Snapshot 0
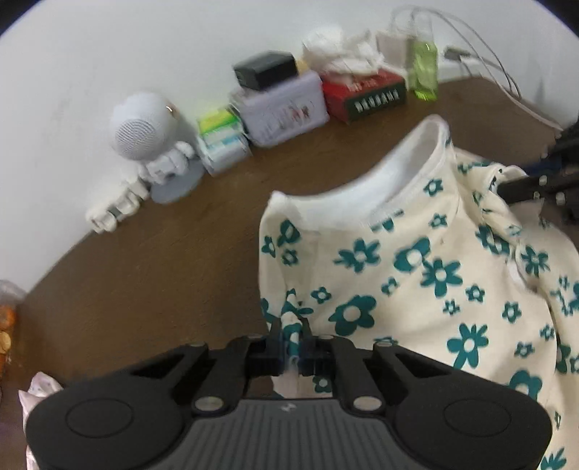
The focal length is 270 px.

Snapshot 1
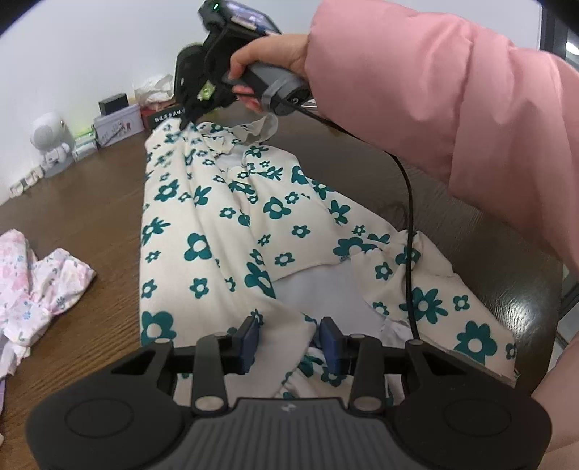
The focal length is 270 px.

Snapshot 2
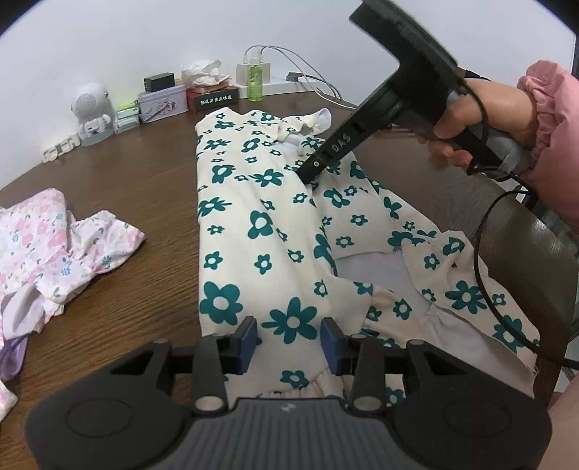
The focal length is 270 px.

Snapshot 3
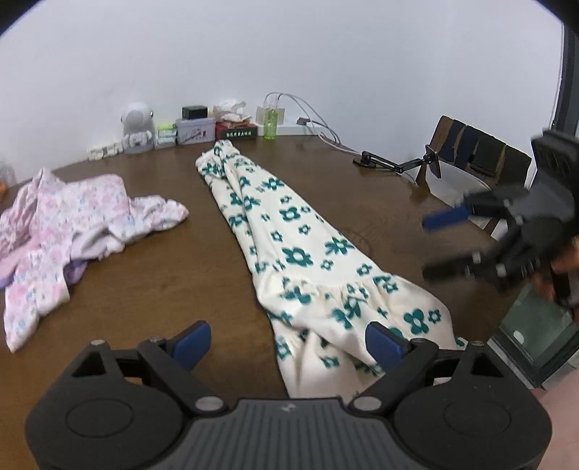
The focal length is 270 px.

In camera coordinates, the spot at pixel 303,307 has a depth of 21 cm.
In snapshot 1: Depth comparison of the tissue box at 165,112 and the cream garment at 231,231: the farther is the tissue box.
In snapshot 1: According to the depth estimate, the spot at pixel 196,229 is 21 cm from the camera.
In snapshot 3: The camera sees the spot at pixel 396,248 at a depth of 35 cm.
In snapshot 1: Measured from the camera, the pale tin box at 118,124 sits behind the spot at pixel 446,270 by 22 cm.
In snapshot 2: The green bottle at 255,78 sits 50 cm from the camera.
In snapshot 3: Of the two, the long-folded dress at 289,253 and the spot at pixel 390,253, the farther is the spot at pixel 390,253.
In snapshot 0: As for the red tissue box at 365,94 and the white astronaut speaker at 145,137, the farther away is the red tissue box.
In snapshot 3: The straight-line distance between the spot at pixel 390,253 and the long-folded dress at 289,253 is 15 cm.
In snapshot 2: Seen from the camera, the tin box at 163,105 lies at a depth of 45 cm.
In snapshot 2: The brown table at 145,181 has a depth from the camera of 29 cm.
